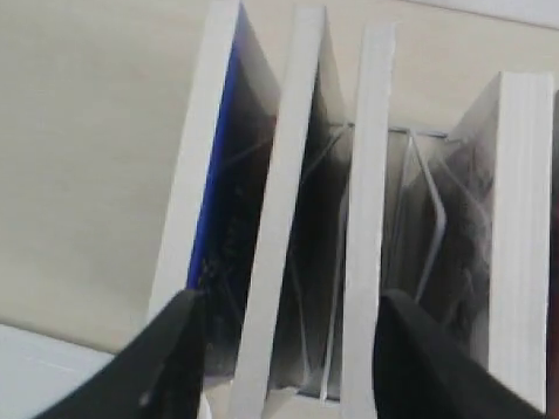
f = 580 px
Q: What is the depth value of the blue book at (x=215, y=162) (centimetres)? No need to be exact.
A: Roughly 21 centimetres
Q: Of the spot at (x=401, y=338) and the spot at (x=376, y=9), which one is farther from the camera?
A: The spot at (x=376, y=9)
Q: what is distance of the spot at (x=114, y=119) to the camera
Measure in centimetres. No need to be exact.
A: Roughly 43 centimetres
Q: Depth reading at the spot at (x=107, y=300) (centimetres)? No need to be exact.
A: Roughly 41 centimetres
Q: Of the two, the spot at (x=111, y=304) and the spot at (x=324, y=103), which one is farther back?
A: The spot at (x=111, y=304)
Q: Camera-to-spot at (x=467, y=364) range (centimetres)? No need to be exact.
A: Roughly 9 centimetres
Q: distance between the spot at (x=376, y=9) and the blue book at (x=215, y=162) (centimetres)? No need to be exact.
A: Roughly 27 centimetres
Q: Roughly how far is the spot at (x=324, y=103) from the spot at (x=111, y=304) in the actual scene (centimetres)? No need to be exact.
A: Roughly 24 centimetres
